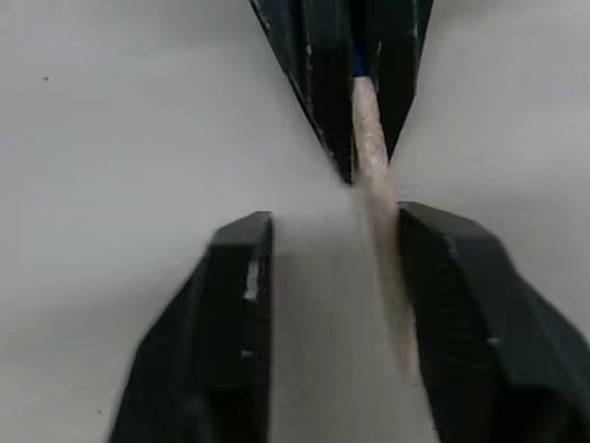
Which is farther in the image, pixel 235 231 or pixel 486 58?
pixel 486 58

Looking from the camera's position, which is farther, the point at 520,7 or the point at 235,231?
the point at 520,7

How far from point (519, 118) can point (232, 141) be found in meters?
0.060

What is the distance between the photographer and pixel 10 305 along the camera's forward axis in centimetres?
10.4

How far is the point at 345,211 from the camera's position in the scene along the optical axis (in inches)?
4.20

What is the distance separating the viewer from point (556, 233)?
0.108 metres

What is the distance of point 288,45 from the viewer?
0.311ft

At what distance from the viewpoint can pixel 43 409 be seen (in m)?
0.100

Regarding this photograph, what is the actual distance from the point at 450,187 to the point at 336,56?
3.5 cm

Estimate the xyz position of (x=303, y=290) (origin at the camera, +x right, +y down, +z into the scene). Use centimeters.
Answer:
(0.2, 1.3, 10.3)

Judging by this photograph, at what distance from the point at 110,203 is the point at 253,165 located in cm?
3.0

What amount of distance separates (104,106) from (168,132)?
15 mm

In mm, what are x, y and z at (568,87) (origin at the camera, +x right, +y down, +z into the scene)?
(59, -29, 115)

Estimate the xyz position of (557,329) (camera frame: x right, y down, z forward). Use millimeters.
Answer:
(32, 13, 67)

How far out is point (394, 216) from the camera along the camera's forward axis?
4.02 inches

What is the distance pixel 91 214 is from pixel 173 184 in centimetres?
1.8

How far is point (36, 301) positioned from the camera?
10.4 cm

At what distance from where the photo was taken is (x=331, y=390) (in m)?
0.092

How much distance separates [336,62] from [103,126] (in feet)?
0.167

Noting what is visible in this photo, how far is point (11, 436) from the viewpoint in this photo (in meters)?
0.099
